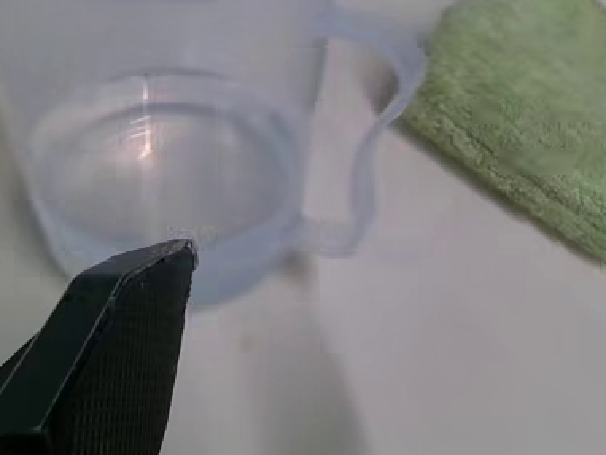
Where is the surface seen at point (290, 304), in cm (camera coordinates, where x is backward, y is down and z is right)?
(-21.3, 2.6, -0.4)

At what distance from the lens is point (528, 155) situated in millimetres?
249

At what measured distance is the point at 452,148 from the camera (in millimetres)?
249

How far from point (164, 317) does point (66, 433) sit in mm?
28

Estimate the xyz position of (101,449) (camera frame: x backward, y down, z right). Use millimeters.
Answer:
(-66, 24, -21)

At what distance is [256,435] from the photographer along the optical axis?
182mm

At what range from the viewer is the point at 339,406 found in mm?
191

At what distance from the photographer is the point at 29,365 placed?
64 millimetres

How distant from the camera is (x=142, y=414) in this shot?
0.078 m

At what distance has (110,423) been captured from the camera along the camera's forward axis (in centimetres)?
6.9

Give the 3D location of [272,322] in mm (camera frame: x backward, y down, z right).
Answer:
(-207, 31, -10)

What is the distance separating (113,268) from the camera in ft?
0.268

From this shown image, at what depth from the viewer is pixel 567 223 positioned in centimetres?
23.5
